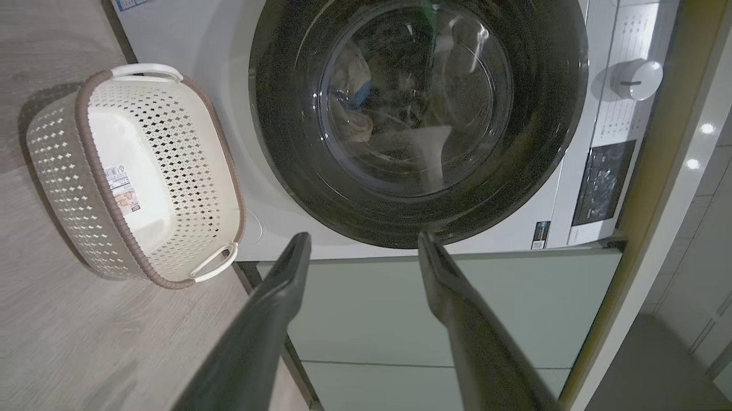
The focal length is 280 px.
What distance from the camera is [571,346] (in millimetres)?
649

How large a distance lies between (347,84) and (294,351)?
80.9 centimetres

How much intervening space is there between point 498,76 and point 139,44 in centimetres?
57.7

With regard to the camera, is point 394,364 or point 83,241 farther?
point 394,364

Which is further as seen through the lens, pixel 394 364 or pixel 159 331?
pixel 394 364

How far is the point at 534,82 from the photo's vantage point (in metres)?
0.389

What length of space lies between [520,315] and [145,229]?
0.774 metres

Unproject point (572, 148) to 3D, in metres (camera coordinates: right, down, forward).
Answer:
(0.325, -0.082, 0.425)

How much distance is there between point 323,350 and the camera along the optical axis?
82.9cm

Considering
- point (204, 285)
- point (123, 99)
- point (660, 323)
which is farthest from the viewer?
point (660, 323)

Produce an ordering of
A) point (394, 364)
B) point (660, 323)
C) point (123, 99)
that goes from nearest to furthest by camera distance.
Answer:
point (123, 99) < point (394, 364) < point (660, 323)

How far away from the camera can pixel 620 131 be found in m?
0.408

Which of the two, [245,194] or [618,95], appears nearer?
[618,95]

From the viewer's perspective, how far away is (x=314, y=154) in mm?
466

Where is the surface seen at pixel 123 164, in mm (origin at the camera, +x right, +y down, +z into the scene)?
(-394, -60, 444)

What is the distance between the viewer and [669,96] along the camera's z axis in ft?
1.224

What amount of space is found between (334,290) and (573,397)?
28.16 inches

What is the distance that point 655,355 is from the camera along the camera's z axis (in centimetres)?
113.9

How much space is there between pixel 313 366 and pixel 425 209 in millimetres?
704

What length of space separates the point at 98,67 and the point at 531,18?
646 mm

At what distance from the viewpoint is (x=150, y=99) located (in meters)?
0.434

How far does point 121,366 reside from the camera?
0.424 metres

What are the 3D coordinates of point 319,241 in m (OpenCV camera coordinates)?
(-0.093, 0.088, 0.592)
